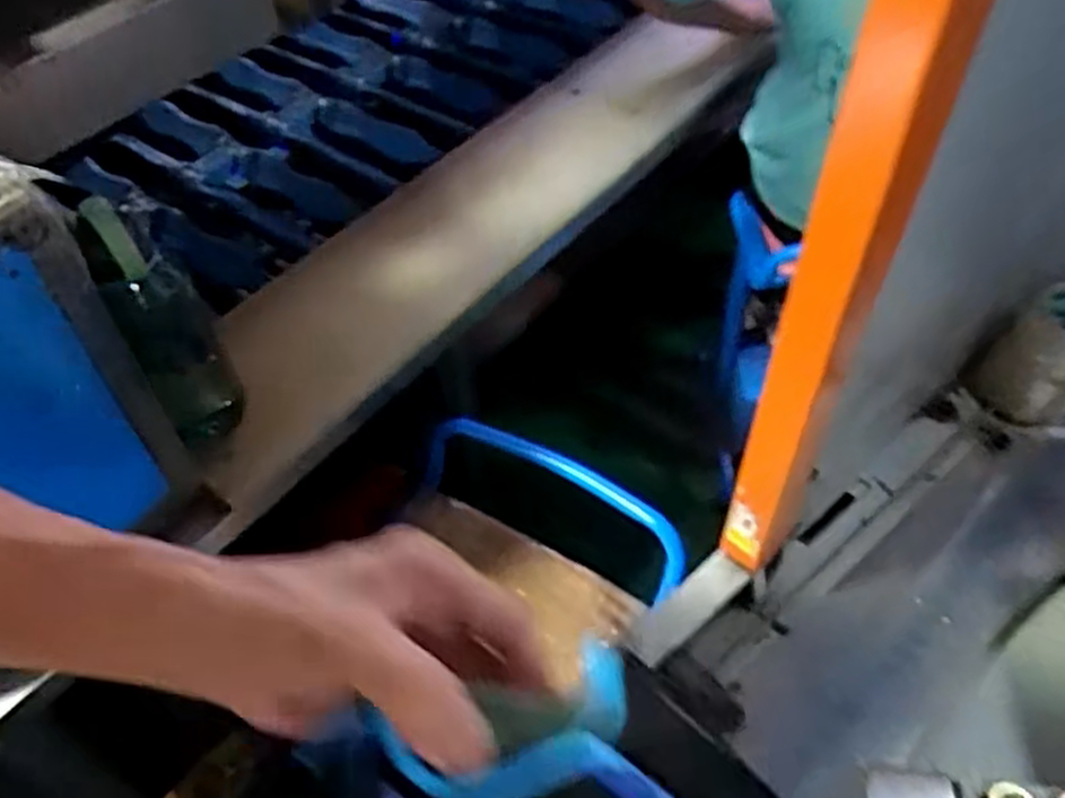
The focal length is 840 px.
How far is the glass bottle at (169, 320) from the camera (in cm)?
88.2
